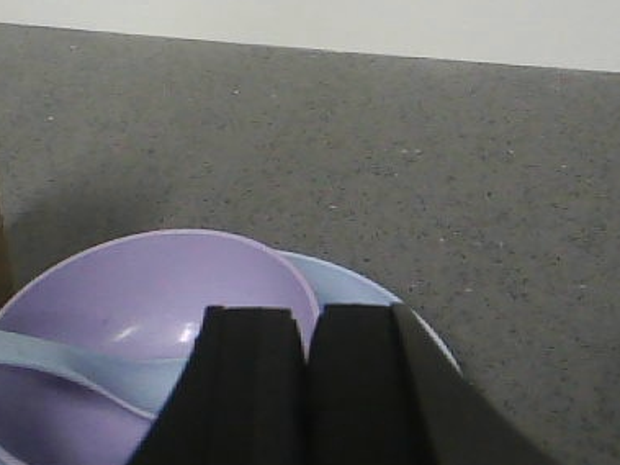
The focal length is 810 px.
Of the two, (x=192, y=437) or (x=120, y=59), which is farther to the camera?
(x=120, y=59)

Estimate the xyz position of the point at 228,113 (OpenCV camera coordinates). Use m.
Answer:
(-0.060, -0.086, 0.585)

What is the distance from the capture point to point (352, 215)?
18.75 inches

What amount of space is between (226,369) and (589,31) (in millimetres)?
561

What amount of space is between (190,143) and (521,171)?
8.67 inches

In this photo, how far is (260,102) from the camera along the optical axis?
0.596 metres

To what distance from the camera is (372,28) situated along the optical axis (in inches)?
25.25

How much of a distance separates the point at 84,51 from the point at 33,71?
49 millimetres

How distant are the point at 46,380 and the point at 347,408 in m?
0.278

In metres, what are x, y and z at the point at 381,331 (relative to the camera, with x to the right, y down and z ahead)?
(0.010, 0.013, 0.111)

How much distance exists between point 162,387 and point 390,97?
0.312 meters

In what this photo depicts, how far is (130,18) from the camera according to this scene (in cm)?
70.5

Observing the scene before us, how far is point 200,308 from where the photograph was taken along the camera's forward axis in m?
0.378

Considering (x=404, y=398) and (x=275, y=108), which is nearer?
(x=404, y=398)

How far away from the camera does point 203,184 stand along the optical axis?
0.512 metres

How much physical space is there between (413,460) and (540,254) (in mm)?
370

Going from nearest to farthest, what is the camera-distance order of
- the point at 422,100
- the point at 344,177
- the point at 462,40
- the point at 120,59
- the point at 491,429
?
the point at 491,429 → the point at 344,177 → the point at 422,100 → the point at 462,40 → the point at 120,59

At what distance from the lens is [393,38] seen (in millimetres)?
640

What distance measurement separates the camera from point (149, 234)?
37.2cm

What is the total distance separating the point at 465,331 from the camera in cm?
39.7

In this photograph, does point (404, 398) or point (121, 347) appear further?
point (121, 347)

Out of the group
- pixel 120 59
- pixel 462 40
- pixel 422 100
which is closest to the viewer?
pixel 422 100

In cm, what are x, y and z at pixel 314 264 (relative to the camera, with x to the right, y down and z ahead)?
(0.2, 1.5, 39.2)
